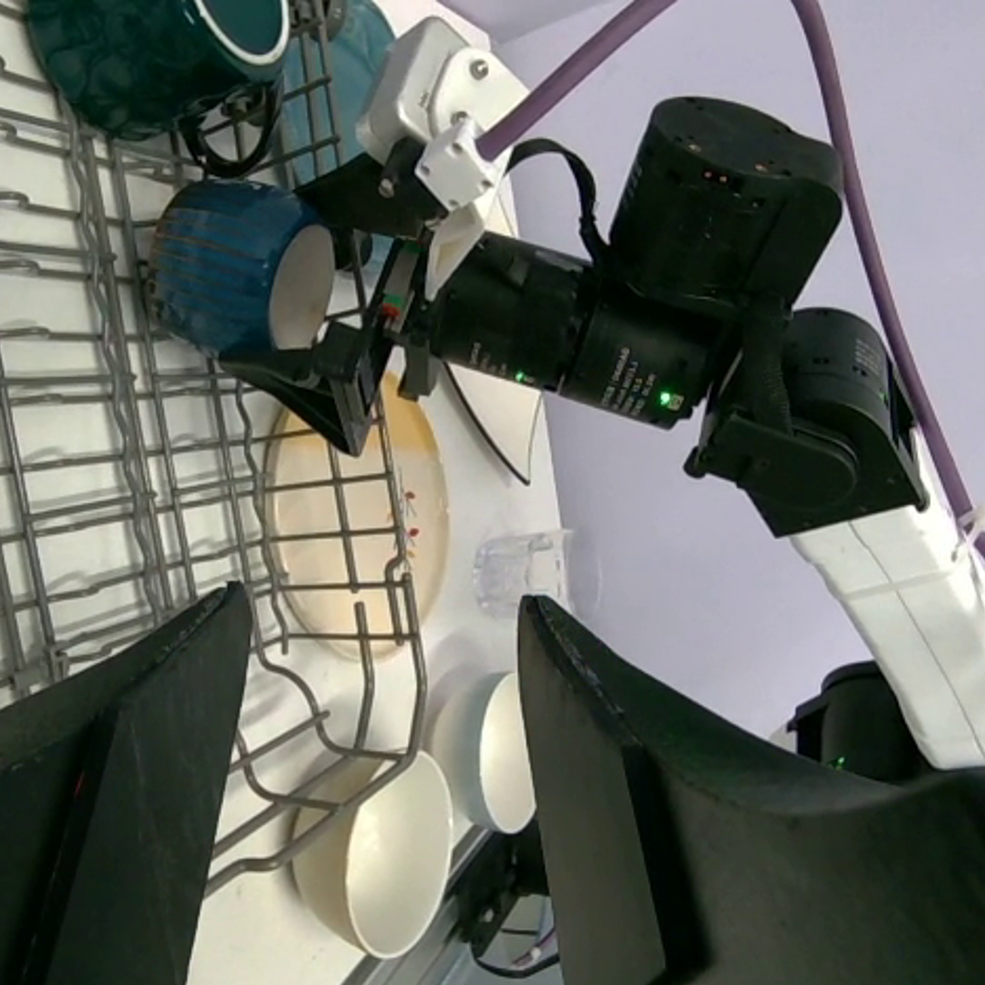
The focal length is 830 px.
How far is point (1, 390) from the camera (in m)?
0.349
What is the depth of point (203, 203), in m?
0.371
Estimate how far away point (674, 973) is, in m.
0.069
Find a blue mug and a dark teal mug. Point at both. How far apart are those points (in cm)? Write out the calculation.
Blue mug: at (240, 253), depth ≈ 36.2 cm
Dark teal mug: at (137, 64), depth ≈ 36.1 cm
Difference across the image ≈ 9.6 cm
Depth difference = 36.2 − 36.1 = 0.1 cm
Distance = √(difference across the image² + depth difference²) = √(9.6² + 0.1²) = 9.6 cm
